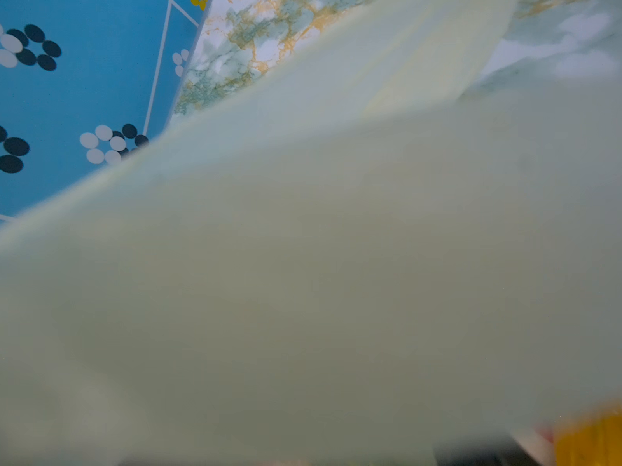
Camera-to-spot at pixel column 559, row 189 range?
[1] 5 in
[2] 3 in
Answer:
1
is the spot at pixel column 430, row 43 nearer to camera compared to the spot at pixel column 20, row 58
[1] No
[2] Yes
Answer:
2
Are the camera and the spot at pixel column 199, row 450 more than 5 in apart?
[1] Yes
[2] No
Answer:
2
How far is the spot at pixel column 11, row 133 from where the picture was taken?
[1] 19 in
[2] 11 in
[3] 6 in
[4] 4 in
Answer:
2
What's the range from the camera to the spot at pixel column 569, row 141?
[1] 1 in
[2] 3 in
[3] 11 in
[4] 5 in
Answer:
4
